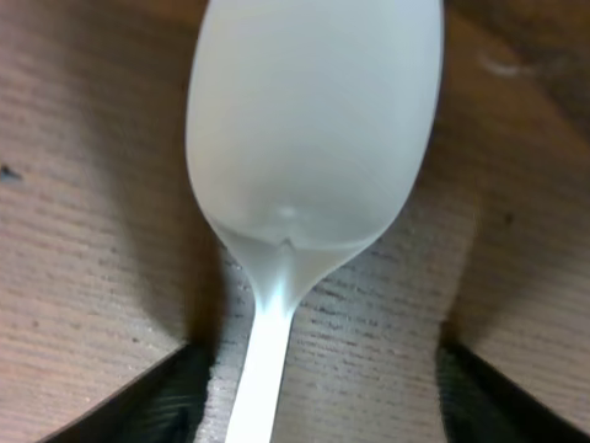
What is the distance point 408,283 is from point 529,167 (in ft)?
0.106

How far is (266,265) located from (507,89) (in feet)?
0.167

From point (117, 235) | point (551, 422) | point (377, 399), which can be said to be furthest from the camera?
point (377, 399)

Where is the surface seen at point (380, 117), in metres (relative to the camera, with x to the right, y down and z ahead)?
(0.013, -0.016, 0.059)

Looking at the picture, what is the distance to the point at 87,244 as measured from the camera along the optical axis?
0.082m

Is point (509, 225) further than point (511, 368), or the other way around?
point (511, 368)

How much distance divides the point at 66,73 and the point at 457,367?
86mm

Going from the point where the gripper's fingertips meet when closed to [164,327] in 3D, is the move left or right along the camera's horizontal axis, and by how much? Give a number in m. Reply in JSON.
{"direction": "left", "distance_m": 0.035}

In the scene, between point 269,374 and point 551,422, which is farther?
point 269,374

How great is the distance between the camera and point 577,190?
70 mm

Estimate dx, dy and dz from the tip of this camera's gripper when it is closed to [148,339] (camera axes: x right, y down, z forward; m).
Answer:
(-0.039, -0.006, 0.000)

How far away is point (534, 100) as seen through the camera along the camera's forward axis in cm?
6.2

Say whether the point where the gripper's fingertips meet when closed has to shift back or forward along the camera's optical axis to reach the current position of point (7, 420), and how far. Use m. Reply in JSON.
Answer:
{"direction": "forward", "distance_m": 0.020}

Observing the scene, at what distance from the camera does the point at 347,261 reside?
0.081m

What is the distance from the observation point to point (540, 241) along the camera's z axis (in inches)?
3.01

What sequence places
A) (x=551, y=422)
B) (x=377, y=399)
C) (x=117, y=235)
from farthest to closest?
(x=377, y=399) > (x=117, y=235) > (x=551, y=422)

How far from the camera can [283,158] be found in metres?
0.063

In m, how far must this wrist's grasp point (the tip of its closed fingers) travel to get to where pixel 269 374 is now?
0.012

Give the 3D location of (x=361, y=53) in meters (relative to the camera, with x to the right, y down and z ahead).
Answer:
(0.009, -0.023, 0.055)

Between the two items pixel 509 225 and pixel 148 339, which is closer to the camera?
pixel 509 225

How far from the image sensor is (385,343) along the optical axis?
94mm

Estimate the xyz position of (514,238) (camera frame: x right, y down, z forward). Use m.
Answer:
(0.043, 0.003, 0.076)

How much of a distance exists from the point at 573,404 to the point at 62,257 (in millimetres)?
132

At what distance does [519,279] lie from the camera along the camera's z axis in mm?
82

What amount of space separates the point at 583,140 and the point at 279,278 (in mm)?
59

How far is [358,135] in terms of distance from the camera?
60 mm

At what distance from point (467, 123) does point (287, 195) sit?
3.2 centimetres
